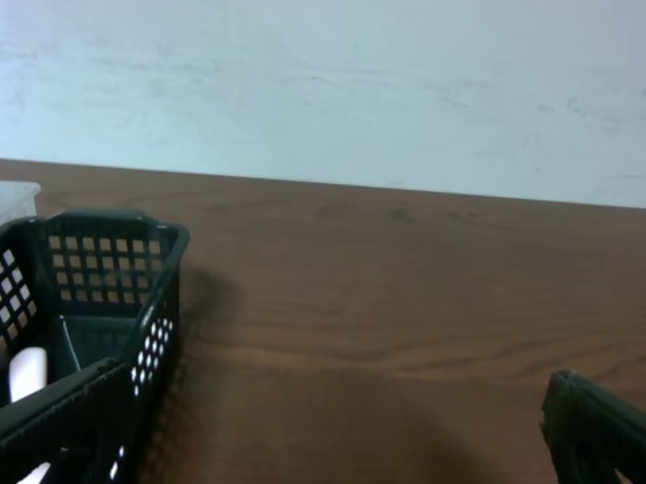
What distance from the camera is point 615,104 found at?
54.4 cm

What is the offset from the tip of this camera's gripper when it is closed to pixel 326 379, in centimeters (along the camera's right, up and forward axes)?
(0.0, -6.5, 22.1)

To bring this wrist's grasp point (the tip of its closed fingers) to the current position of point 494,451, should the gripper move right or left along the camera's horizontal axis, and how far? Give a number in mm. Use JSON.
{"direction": "right", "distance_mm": 106}

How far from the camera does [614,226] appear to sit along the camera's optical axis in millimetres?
564

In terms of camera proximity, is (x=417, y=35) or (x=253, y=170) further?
(x=253, y=170)

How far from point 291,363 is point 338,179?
33.2cm

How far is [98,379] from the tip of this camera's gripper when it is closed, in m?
0.05

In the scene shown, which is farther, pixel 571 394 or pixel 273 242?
pixel 273 242

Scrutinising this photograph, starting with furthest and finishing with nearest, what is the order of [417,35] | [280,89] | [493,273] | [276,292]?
[280,89], [417,35], [493,273], [276,292]

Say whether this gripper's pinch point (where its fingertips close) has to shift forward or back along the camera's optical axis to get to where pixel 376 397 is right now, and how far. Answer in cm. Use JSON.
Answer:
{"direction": "forward", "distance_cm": 21.0}

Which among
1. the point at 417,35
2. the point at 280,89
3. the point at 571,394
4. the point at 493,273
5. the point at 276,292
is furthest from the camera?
the point at 280,89

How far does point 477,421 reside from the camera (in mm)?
291

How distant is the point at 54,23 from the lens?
0.51 metres

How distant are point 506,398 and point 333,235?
252mm

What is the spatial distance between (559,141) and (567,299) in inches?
10.02

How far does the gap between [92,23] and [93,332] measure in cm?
37.8

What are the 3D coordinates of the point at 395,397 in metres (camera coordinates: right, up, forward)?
(0.051, -0.109, 0.306)

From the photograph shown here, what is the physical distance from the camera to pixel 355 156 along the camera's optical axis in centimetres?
58.5

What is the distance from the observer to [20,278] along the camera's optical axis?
31.2 cm

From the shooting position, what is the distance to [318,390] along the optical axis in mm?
307

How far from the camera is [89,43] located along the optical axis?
52.1 cm

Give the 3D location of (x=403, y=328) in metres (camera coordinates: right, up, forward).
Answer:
(0.068, -0.073, 0.368)

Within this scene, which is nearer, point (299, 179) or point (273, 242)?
point (273, 242)

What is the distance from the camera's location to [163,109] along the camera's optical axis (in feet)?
1.83

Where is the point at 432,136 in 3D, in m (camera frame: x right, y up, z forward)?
(0.144, 0.139, 0.569)

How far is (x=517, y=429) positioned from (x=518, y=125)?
409mm

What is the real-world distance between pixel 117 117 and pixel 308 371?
435 mm
